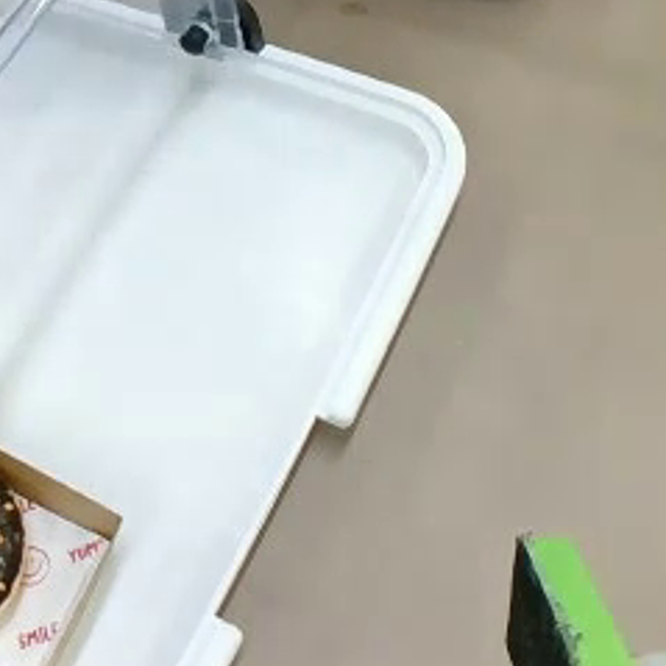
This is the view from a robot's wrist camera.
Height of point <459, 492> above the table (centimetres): 0.0
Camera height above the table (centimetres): 44.3
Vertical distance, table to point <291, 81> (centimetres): 2.3
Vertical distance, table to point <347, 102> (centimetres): 2.2
